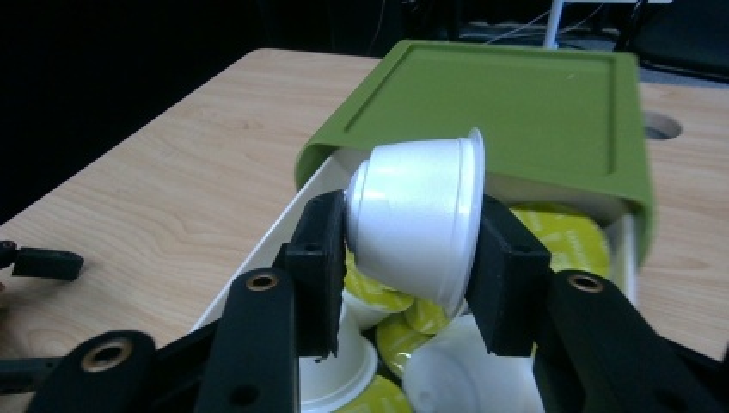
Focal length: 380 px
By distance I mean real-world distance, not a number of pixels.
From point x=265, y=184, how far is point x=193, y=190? ~3.0in
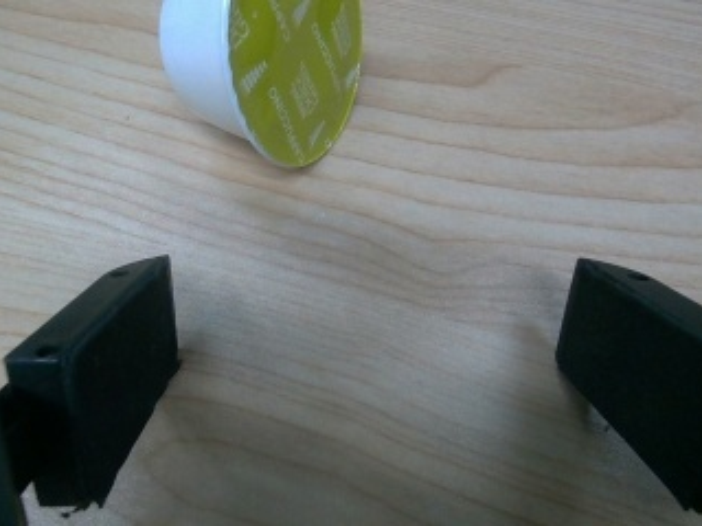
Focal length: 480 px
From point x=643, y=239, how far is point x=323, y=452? ~3.6in
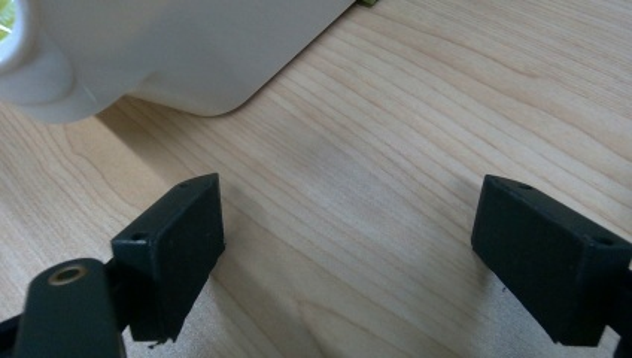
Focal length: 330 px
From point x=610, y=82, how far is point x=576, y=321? ~4.7in
